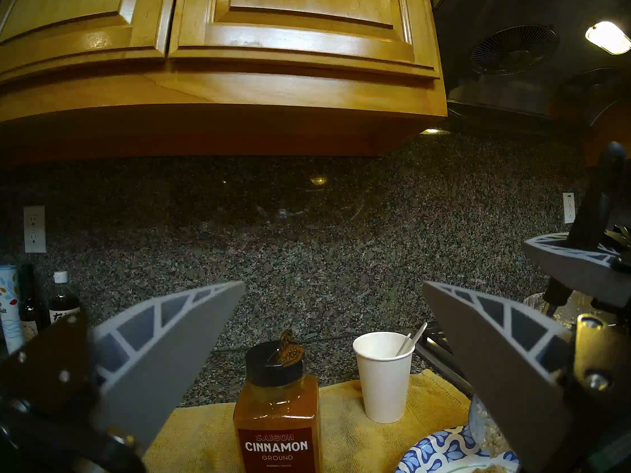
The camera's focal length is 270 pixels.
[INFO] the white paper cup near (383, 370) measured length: 12.6 centimeters
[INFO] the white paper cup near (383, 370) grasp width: 6.8 centimeters
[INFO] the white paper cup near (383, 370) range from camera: 34.1 centimeters
